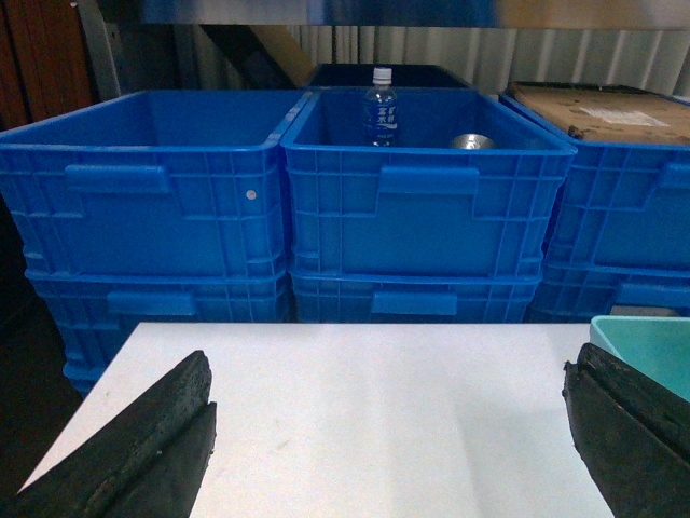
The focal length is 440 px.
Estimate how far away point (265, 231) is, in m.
0.49
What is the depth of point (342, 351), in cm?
49.1
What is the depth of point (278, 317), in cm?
55.4
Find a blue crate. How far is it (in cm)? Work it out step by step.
Position in the image: (421, 207)
Endpoints: (291, 182), (562, 182)
Span in pixels = 562 - 291 = 271 px
Real span: about 29.5 cm
Distance = focal length * real span / span in pixels = 440 * 29.5 / 271 = 47.9 cm
